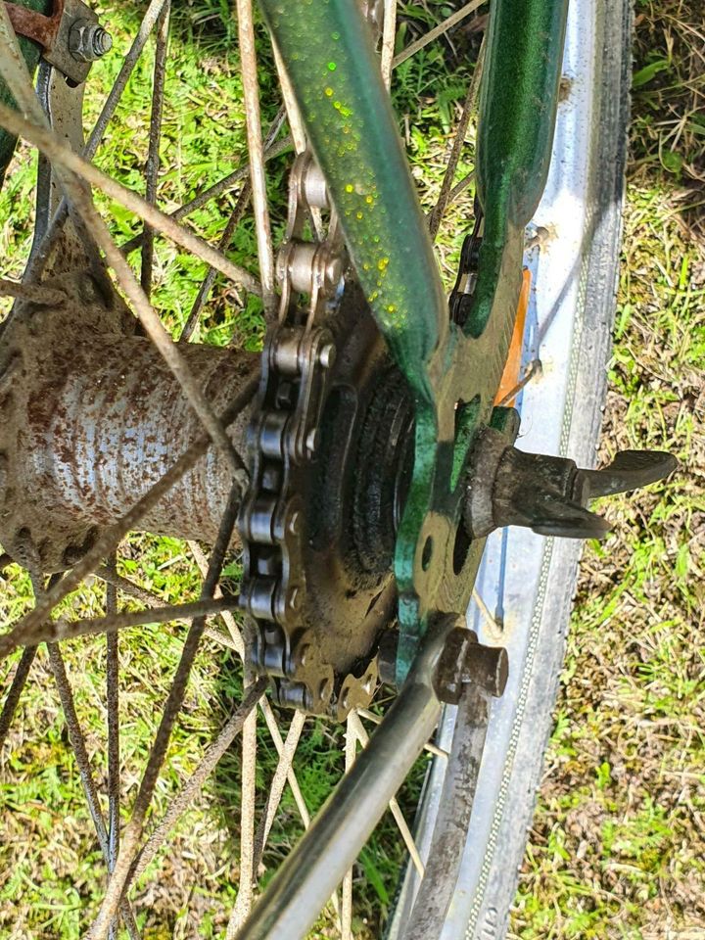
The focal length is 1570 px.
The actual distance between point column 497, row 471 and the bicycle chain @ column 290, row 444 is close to 3 cm.
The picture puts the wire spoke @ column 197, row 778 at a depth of 24 cm.
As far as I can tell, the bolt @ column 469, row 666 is 21 cm from the camera.
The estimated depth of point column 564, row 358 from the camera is 34 cm.
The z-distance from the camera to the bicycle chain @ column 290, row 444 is 21 cm.
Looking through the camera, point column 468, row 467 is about 22 cm away.
